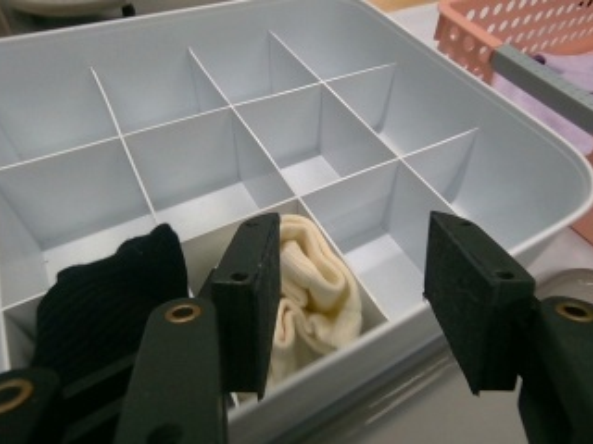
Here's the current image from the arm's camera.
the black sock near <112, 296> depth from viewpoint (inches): 5.4
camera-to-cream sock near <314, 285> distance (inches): 5.3
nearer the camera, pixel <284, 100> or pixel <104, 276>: pixel <104, 276>
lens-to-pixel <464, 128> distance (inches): 9.3
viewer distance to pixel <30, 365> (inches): 5.6
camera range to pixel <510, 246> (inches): 9.0
